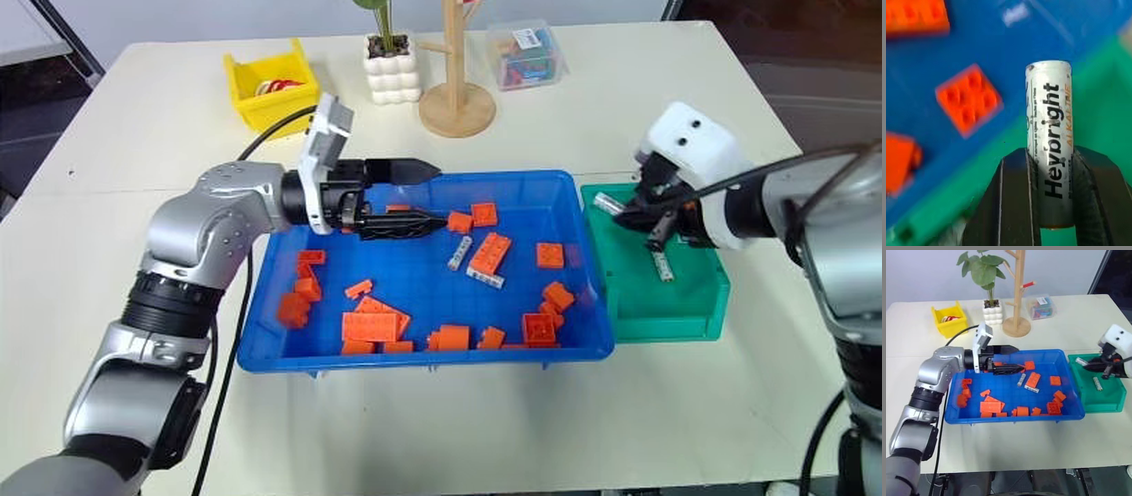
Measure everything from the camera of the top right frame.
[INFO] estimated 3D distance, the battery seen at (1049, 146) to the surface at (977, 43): 13.9 centimetres
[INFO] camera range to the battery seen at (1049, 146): 9.2 centimetres
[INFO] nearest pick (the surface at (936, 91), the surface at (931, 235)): The surface at (931, 235)
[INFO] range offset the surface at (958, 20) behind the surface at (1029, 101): 11.7 centimetres
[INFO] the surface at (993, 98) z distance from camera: 20.0 centimetres
